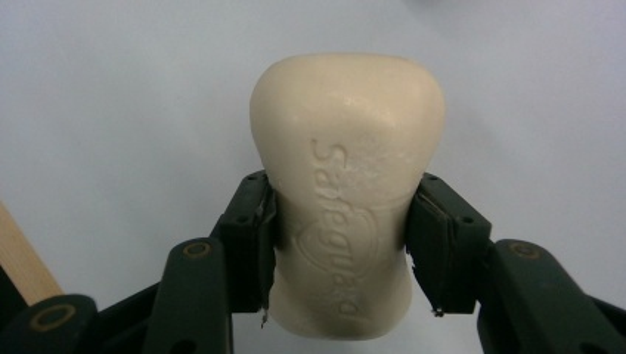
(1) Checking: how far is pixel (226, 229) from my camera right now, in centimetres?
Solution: About 7.1 centimetres
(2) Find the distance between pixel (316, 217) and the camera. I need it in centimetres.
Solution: About 8.2 centimetres
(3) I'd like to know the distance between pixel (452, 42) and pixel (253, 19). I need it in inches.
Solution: About 4.2 inches
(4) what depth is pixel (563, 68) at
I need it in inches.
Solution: About 6.7 inches
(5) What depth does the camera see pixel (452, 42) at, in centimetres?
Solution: About 16.9 centimetres
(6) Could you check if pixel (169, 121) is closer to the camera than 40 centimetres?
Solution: Yes
